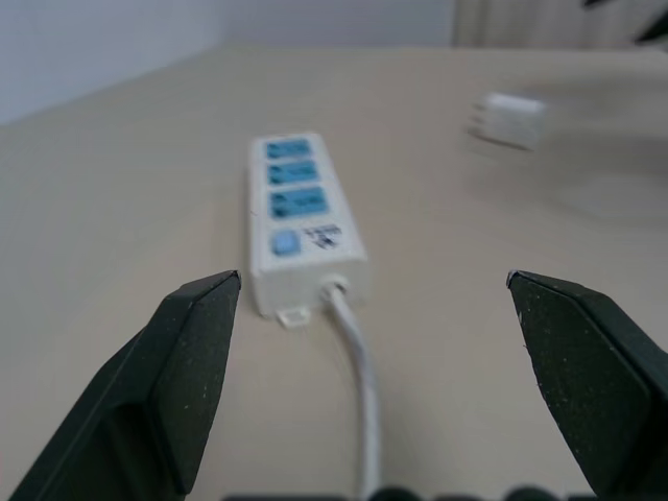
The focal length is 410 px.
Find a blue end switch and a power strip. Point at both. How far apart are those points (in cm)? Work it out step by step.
Blue end switch: pixel (286, 244), depth ≈ 20.0 cm
Power strip: pixel (307, 247), depth ≈ 20.1 cm
Offset in the image plane ≈ 1.0 cm
Depth offset = 20.1 − 20.0 = 0.1 cm
Straight-line distance = √(offset in the image plane² + depth offset²) = √(1.0² + 0.1²) = 1.0 cm
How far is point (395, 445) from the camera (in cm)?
15.3
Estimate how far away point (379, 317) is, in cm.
20.5
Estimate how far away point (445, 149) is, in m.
0.357
